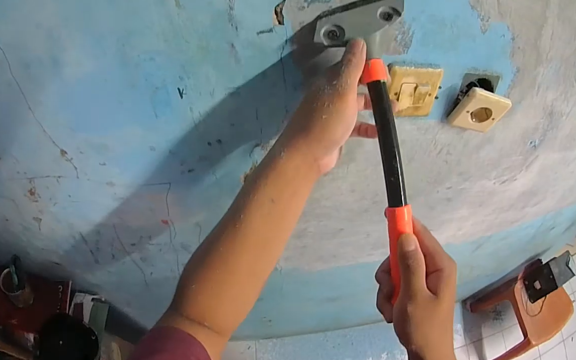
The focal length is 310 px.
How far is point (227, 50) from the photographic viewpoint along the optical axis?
11.91 inches

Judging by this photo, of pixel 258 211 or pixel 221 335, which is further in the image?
pixel 221 335

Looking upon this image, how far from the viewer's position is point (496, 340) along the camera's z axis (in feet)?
4.652

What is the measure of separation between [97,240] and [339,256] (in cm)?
54.5

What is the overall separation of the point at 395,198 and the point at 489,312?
1862 mm

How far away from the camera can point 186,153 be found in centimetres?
41.0

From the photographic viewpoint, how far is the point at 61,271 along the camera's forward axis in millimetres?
662

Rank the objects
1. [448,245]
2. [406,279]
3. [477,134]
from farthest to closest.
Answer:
[448,245]
[477,134]
[406,279]

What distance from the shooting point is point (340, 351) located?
1.420 meters

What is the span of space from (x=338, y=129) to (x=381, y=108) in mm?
51

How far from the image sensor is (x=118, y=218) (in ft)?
1.670

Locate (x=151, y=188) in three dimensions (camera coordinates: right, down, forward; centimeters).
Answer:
(-21.5, 1.4, 45.8)

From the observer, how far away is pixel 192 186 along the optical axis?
18.26 inches

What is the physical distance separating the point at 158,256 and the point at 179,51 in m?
0.485

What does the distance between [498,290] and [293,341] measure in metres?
1.295

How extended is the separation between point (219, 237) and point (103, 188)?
0.879ft

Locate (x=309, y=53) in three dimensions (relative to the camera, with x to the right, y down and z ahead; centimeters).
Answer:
(2.6, -13.7, 31.8)

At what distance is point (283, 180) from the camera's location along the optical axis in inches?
11.07

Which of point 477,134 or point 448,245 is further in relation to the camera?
point 448,245

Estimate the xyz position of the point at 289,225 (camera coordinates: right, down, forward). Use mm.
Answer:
(2, 46, 313)

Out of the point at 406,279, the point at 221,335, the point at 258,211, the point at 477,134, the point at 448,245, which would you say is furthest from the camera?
the point at 448,245

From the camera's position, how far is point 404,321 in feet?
0.787

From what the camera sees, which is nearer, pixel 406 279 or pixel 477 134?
pixel 406 279
